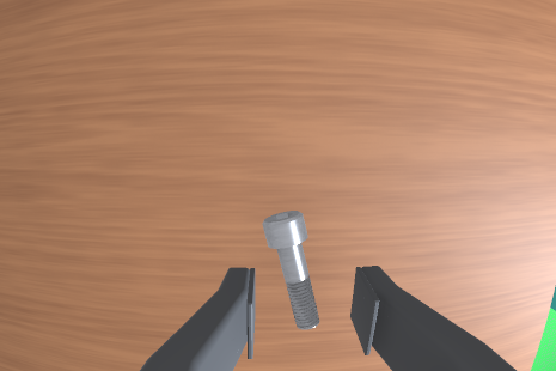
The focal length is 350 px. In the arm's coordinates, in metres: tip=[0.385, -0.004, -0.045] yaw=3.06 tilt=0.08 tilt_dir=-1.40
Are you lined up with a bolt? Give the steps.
Bolt: pixel (293, 263)
Spot straight below the gripper: (301, 276)
Offset right in the image ≈ -0.004 m
Offset up in the image ≈ 0.007 m
Image right, in the arm's axes = (cos(yaw), sin(yaw)) = (cos(3.06), sin(3.06)) = (-0.997, 0.082)
Image up, in the arm's axes = (-sin(yaw), cos(yaw)) = (-0.082, -0.997)
Move = offset right * image right + offset up * image up = -0.004 * (-0.997, 0.082) + 0.007 * (-0.082, -0.997) = (0.003, -0.007) m
Goal = tip + move = (0.385, -0.004) + (0.003, -0.007) = (0.388, -0.011) m
Length of the move = sqrt(0.003^2 + (-0.007)^2) = 0.008 m
Lined up (within 0.02 m)? 0.008 < 0.02, so yes
